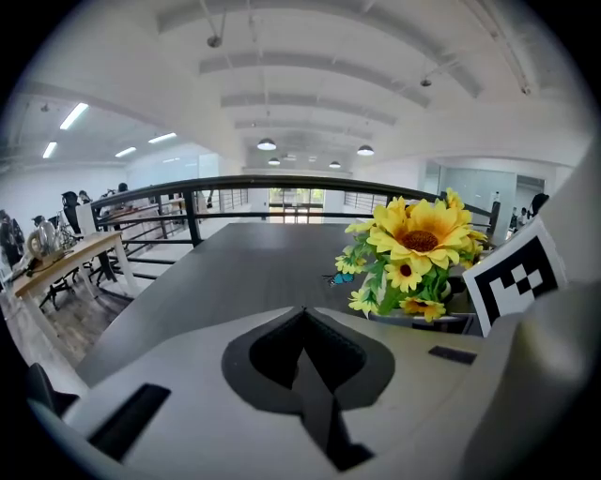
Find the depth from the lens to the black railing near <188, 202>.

About 29.4 inches.

